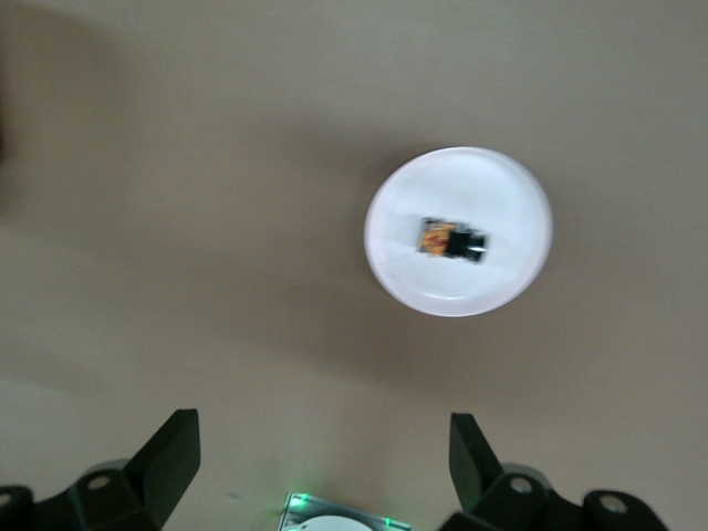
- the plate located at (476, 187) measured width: 19 centimeters
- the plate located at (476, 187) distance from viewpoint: 44 centimeters
